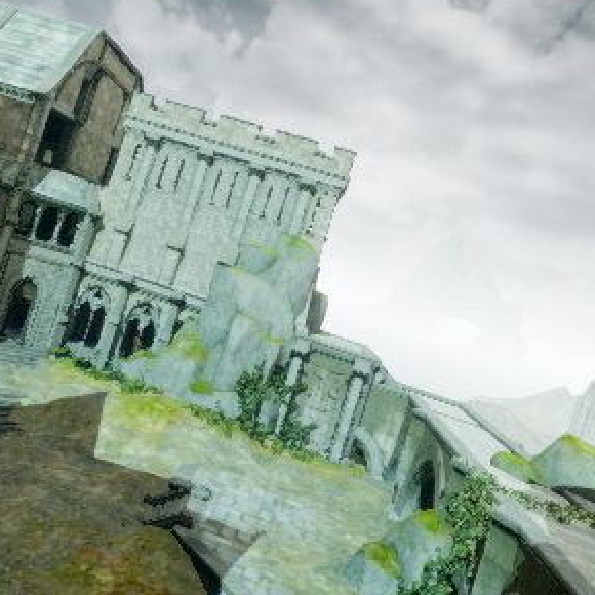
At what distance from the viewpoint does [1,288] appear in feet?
116

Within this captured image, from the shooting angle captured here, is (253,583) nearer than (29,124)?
Yes

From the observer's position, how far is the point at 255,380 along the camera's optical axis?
35.7 meters

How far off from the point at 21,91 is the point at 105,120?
33.4ft

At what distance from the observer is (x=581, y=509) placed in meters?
21.6

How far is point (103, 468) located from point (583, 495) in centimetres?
1786

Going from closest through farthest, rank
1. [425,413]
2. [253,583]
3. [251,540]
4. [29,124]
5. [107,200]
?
[253,583] < [251,540] < [425,413] < [29,124] < [107,200]

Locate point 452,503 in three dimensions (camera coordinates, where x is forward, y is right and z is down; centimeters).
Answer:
(2309, 483, 657)

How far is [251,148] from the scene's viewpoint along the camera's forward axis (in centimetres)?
3792

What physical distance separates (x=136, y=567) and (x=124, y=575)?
0.71 meters

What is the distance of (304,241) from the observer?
1506 inches

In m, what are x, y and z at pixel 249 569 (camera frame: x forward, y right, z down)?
(21.60, -1.72, 8.43)

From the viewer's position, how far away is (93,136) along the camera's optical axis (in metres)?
43.5

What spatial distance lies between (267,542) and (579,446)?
11581mm

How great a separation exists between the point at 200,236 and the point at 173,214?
2.15 meters

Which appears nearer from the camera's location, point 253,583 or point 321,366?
point 253,583

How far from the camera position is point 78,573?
64.6 ft

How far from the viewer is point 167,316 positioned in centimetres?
3826

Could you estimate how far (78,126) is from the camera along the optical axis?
1579 inches

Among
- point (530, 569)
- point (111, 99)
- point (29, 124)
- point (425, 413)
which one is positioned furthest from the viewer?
point (111, 99)

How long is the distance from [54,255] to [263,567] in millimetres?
22983

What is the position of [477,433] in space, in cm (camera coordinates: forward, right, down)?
(3284, 807, 615)

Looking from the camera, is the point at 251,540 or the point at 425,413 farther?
the point at 425,413
